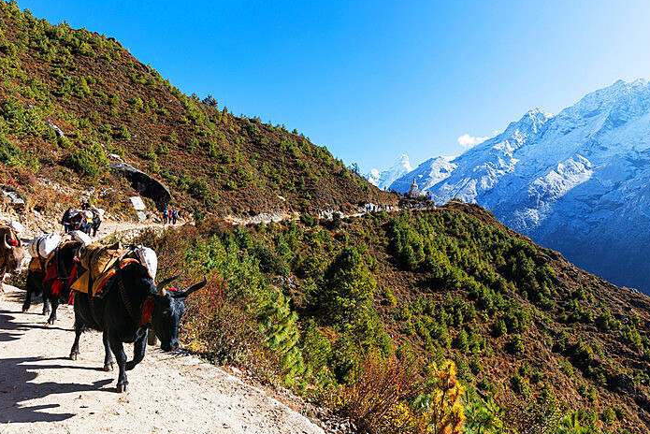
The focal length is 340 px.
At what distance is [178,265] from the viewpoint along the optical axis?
883 centimetres

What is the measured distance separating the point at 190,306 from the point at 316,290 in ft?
36.9

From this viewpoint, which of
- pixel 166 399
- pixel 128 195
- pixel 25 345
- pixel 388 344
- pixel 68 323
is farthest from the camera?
pixel 128 195

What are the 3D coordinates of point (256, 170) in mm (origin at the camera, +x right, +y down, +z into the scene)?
(-6958, -5077, 36347)

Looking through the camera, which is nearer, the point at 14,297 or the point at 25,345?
the point at 25,345

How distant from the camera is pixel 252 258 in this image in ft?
61.6

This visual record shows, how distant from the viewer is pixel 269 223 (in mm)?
27458

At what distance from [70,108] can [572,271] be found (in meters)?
52.9

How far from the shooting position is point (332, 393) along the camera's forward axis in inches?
225

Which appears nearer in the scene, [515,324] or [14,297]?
[14,297]

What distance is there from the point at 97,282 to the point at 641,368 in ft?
124

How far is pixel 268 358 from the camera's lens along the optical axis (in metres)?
6.48

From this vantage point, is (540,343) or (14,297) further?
(540,343)

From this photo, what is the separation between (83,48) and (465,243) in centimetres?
4593

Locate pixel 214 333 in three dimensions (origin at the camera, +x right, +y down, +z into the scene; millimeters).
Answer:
(-1983, 2092, 6741)

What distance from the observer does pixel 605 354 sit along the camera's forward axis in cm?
2715

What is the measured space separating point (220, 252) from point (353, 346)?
609 centimetres

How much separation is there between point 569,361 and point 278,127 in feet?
140

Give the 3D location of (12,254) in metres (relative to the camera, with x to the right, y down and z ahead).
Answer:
(-7.02, 0.78, 8.52)

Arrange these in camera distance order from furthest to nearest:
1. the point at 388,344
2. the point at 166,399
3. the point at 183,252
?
the point at 388,344 > the point at 183,252 > the point at 166,399

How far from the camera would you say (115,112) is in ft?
106

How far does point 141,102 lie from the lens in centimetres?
3497

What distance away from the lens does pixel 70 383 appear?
508 centimetres
